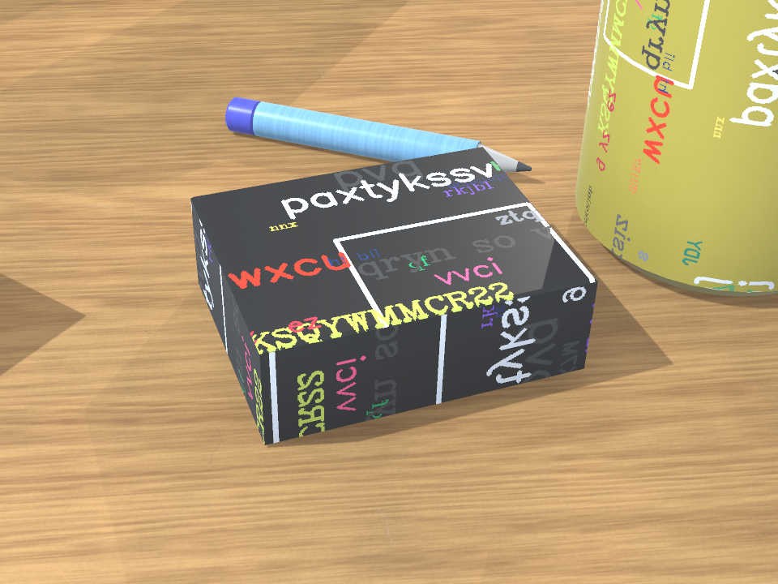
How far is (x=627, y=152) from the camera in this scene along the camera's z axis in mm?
320

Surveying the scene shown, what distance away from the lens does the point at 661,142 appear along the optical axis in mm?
309

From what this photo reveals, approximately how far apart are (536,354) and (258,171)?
0.128 m

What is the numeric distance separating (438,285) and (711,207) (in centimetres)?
8.0

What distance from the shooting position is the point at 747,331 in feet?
1.053

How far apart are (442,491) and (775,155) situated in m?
0.120

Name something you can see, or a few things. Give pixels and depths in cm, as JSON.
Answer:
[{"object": "marker", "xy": [348, 134], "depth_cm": 38.4}]

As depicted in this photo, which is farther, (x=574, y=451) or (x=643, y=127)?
(x=643, y=127)

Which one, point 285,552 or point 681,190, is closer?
point 285,552

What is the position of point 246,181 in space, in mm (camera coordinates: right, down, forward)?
(-45, -35, 377)

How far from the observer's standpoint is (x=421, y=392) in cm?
28.9

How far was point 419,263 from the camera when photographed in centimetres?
29.2

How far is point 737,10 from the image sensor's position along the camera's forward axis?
28.0 cm

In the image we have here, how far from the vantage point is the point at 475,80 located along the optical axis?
436 mm

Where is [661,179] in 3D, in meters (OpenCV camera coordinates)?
(0.072, -0.030, 0.315)

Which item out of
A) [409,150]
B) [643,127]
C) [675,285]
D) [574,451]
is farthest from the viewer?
[409,150]

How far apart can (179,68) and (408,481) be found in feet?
0.734

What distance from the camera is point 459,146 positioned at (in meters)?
0.376
